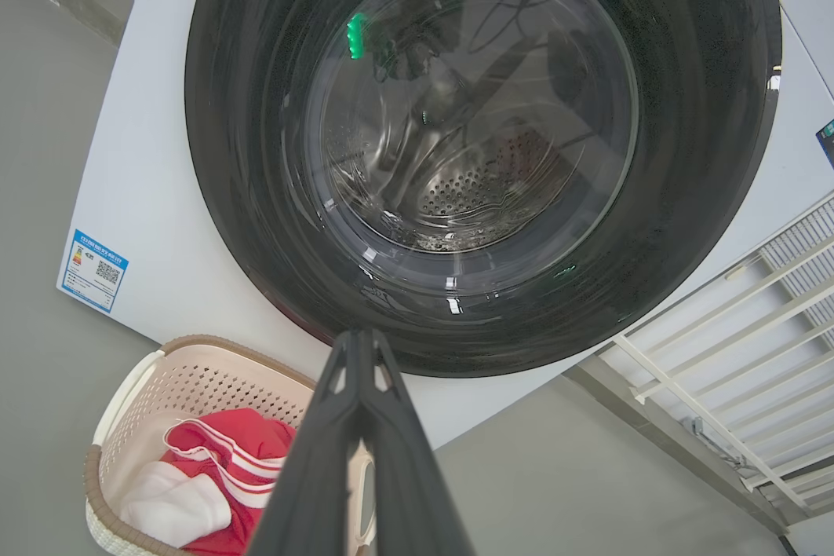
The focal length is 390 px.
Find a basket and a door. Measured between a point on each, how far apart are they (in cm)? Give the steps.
Basket: at (129, 393), depth ≈ 33.9 cm
Door: at (245, 195), depth ≈ 34.8 cm
Gap in the image plane ≈ 20.4 cm
Depth gap = 34.8 - 33.9 = 0.9 cm
Total distance = sqrt(gap in the image plane^2 + depth gap^2) = sqrt(20.4^2 + 0.9^2) = 20.4 cm
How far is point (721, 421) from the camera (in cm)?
137.7
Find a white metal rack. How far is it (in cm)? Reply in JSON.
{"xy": [773, 314], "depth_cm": 114.5}
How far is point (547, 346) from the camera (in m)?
0.398
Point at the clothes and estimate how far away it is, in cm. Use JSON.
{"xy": [222, 439], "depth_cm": 39.0}
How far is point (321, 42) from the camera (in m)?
0.304
